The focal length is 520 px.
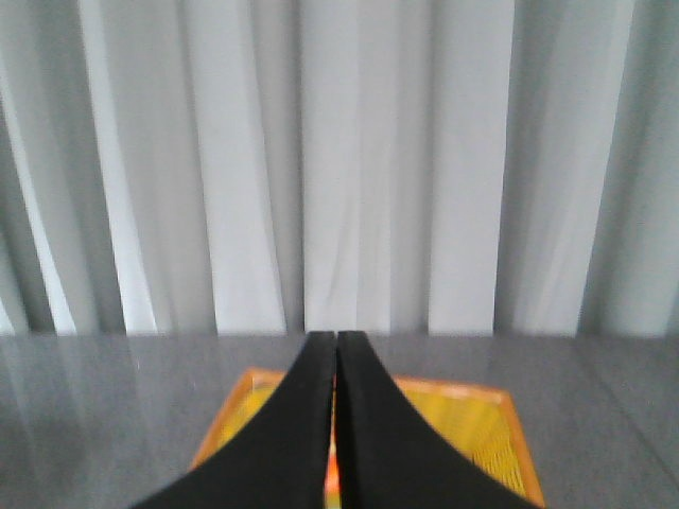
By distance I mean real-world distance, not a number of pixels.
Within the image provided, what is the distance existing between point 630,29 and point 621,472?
496 millimetres

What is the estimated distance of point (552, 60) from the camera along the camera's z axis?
628mm

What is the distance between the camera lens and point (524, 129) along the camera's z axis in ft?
2.214

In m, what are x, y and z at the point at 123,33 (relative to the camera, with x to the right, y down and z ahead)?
(-0.258, -0.254, 0.640)

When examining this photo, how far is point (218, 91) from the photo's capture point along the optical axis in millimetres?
643

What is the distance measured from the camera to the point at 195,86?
0.645 metres

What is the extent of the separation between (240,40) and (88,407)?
1.551 ft

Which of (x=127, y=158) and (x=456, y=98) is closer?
(x=456, y=98)

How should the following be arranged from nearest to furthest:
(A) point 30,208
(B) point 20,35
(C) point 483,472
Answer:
(C) point 483,472 < (B) point 20,35 < (A) point 30,208

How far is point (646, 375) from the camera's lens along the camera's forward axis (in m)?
0.686

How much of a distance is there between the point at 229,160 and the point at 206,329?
28.2 centimetres

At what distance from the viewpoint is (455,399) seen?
0.561 m

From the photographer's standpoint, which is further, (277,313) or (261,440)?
(277,313)

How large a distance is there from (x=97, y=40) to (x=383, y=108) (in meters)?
0.351

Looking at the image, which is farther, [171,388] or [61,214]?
[61,214]

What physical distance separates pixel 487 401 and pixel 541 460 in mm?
84

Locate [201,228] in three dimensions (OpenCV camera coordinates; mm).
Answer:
(-191, -19, 740)

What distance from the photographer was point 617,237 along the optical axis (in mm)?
739

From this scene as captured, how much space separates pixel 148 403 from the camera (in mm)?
640

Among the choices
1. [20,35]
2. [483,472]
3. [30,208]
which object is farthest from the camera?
[30,208]

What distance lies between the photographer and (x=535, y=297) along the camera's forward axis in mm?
752

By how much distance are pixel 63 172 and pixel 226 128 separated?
0.780 feet

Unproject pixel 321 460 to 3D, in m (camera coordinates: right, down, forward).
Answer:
(-0.002, 0.029, 0.071)
